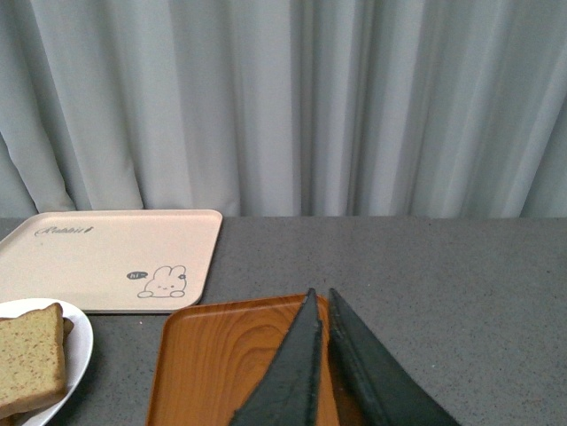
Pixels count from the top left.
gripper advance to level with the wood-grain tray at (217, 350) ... 0.214 metres
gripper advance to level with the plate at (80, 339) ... 0.209 metres
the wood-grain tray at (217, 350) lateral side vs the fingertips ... Left
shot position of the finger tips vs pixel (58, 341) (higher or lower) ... Higher
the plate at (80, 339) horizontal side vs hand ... Left
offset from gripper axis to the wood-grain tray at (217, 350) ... Left 0.089 metres and down 0.284 metres
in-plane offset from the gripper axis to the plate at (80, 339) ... Left 0.249 metres and down 0.262 metres
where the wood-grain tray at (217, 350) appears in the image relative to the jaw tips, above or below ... Below
